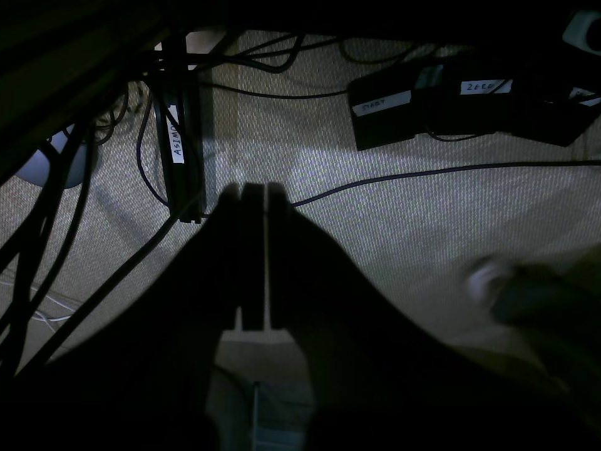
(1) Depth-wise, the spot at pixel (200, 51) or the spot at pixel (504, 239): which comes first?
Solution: the spot at pixel (200, 51)
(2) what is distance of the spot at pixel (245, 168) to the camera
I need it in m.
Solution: approximately 0.654 m
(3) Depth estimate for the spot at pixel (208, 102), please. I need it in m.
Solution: approximately 0.577 m
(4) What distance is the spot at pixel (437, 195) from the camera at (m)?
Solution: approximately 0.667 m
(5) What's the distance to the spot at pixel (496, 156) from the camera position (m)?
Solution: approximately 0.618 m
